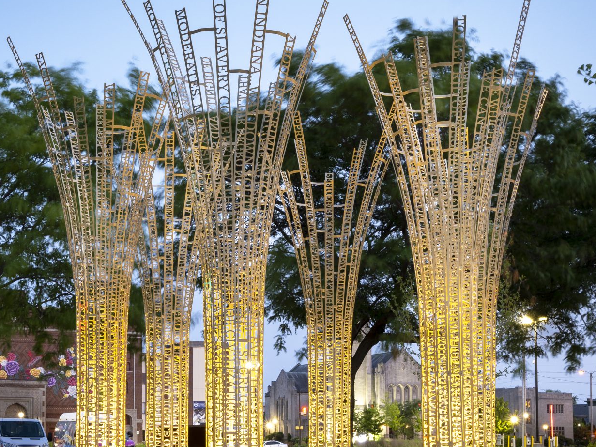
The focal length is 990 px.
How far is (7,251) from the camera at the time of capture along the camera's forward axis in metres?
21.6

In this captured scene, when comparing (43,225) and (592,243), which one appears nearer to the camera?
(43,225)

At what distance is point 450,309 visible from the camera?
12.6 metres

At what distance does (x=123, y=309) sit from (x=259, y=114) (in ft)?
13.3

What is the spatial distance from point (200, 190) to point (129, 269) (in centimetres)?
321

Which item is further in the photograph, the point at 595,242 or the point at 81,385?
the point at 595,242

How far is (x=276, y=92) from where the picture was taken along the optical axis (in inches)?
420

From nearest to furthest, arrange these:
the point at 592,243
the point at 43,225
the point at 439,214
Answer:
the point at 439,214 < the point at 43,225 < the point at 592,243

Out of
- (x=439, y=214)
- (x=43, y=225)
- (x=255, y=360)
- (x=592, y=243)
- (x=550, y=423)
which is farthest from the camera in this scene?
(x=550, y=423)

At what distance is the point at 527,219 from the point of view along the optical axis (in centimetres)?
2410

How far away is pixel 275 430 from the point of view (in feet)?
255

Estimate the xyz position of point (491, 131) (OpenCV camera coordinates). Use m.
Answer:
(2.57, -1.22, 13.93)

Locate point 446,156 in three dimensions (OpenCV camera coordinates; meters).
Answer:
(2.38, -1.07, 16.71)

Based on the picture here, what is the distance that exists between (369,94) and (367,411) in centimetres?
4022

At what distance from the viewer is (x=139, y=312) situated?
23.7 metres

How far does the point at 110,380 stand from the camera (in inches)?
519

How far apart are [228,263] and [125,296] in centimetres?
324

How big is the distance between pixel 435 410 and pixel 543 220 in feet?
41.0

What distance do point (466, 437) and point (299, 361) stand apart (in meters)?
14.5

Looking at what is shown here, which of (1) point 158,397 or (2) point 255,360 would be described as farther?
(1) point 158,397

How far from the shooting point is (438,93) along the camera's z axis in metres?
21.4

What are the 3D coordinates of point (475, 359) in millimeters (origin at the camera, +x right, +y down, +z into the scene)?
(2244, 1736, 12956)

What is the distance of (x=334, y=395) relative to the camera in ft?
46.1
